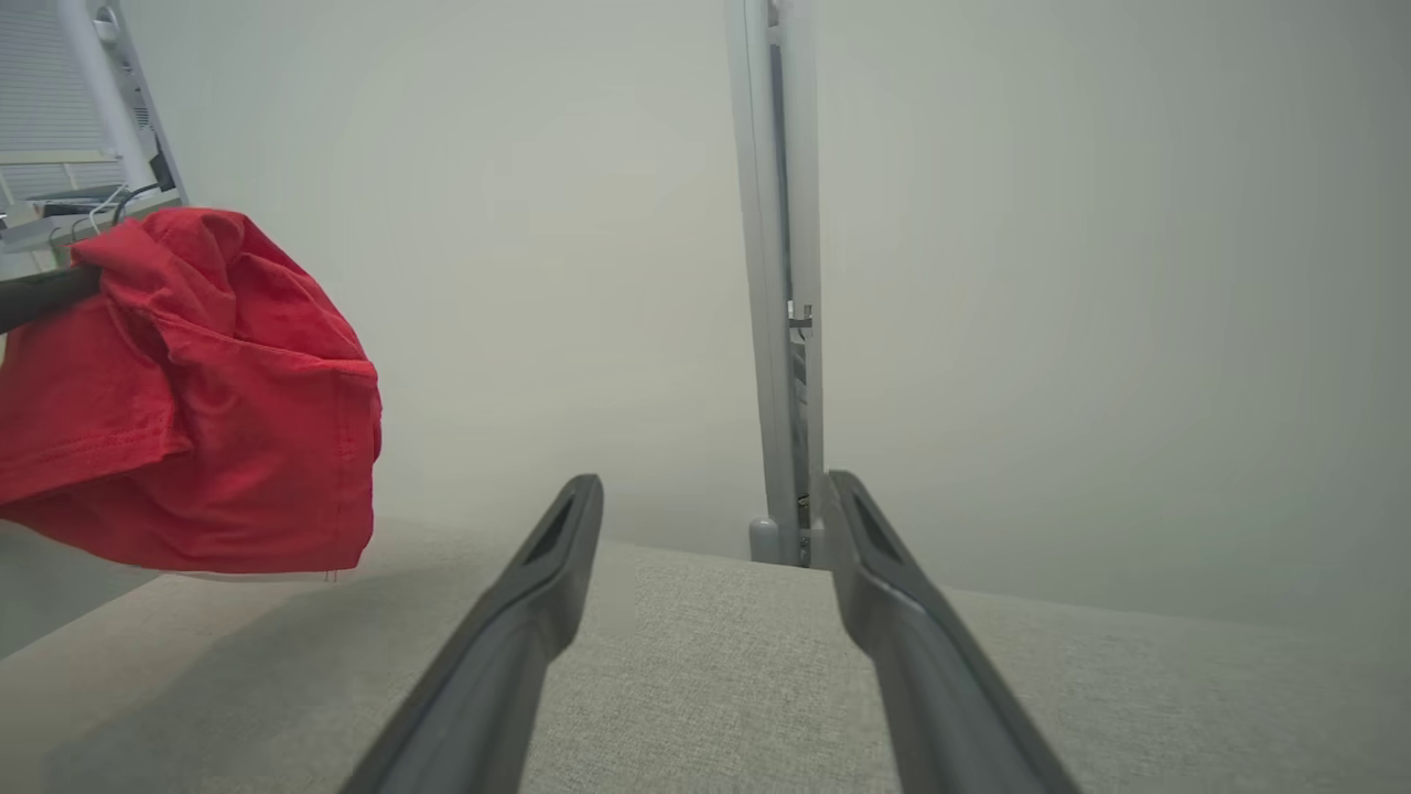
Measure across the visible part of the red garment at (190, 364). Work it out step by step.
True span ~ 17.2 cm
Endpoints: (190, 208), (190, 569)
Span in the image = 569 - 208 = 361 px
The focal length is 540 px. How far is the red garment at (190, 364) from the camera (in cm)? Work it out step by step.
Distance = focal length * true span / span in the image = 540 * 17.2 / 361 = 25.7 cm
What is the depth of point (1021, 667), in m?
0.27
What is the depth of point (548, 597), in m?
0.08
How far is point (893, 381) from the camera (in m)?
0.55
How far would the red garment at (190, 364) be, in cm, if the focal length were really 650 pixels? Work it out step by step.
Distance = focal length * true span / span in the image = 650 * 17.2 / 361 = 31.0 cm
